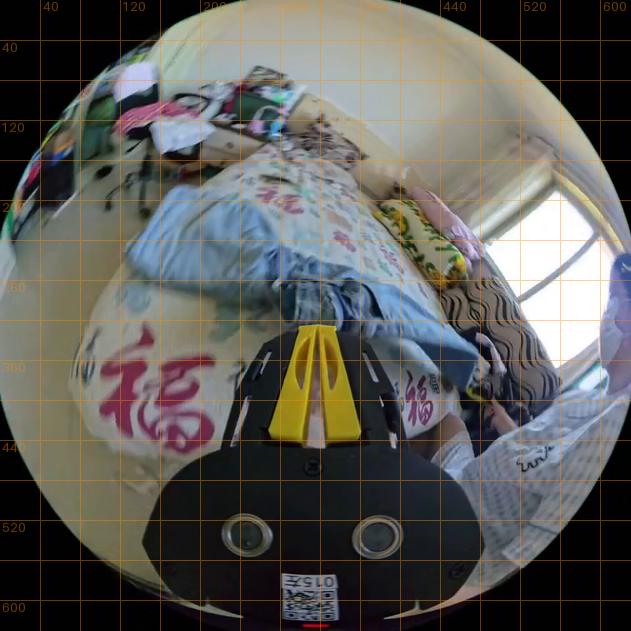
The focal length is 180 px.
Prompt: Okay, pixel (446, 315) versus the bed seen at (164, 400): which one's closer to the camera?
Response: bed seen at (164, 400)

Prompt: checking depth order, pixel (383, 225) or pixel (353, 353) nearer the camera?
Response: pixel (353, 353)

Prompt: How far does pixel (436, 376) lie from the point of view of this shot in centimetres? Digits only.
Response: 60.6

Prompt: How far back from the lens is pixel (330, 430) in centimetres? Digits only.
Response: 6.2

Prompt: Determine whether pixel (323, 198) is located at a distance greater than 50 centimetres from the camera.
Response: yes

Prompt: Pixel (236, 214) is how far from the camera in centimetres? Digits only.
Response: 32.6

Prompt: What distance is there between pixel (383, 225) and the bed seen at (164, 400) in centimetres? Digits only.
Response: 155.3

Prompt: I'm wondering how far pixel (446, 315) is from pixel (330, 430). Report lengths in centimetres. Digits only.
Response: 145.6

